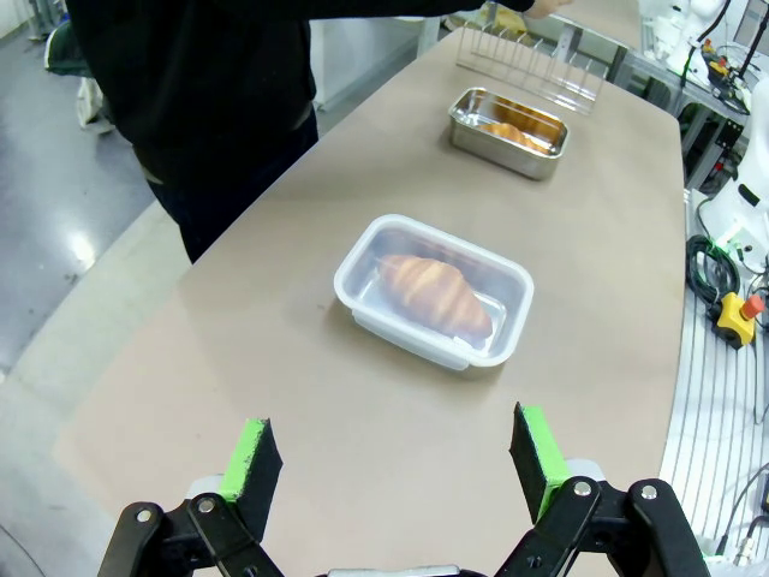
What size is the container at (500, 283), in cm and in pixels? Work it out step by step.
Actual size ≈ 19.9 cm
Edges: (346, 256), (521, 333)
Size in the image = √((521 - 346)² + (333 - 256)²) = 191 px
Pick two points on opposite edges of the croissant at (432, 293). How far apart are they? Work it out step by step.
Actual size ≈ 13.2 cm
Edges: (380, 272), (488, 316)
Size in the image = √((488 - 380)² + (316 - 272)²) = 117 px
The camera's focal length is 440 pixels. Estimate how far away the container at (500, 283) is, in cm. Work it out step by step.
Depth = focal length · actual size / size in the image = 440 · 19.9 / 191 = 45.8 cm
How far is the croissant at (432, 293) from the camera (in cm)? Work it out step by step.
Depth = focal length · actual size / size in the image = 440 · 13.2 / 117 = 49.6 cm
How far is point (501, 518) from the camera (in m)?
0.366
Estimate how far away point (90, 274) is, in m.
1.551
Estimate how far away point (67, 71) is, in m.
1.463
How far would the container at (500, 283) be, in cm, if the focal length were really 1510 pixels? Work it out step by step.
Depth = focal length · actual size / size in the image = 1510 · 19.9 / 191 = 157.3 cm
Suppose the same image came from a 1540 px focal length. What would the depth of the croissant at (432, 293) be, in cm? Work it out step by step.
Depth = focal length · actual size / size in the image = 1540 · 13.2 / 117 = 173.7 cm
